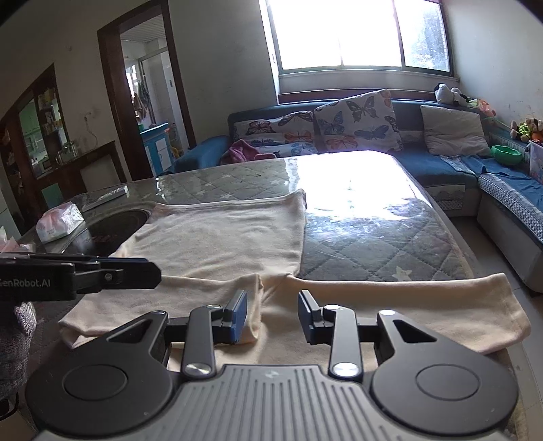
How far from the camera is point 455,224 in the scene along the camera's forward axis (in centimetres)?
132.1

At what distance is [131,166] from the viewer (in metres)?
2.396

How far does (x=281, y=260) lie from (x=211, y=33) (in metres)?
2.235

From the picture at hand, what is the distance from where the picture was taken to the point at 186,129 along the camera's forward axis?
82.80 inches

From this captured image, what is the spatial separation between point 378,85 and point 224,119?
65.57 inches

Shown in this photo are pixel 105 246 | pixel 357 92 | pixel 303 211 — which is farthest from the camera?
pixel 357 92

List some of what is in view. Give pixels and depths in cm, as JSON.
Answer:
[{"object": "cream shirt", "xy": [217, 234], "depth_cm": 35.3}]

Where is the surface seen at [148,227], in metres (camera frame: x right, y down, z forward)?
(-0.222, -0.013, 0.415)

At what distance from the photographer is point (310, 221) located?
354mm

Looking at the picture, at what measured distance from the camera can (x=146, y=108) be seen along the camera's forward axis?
3396mm

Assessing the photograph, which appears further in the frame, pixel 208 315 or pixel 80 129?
pixel 80 129

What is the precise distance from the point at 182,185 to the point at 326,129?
4.779ft

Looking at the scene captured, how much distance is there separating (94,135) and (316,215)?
2.920 metres

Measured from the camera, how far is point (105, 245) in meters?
0.410

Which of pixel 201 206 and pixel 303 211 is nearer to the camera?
pixel 303 211

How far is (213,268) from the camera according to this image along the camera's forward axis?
0.286 metres

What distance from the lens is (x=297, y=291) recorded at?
0.733ft

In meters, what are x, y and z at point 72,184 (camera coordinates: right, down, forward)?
(-2.126, -0.544, 2.019)
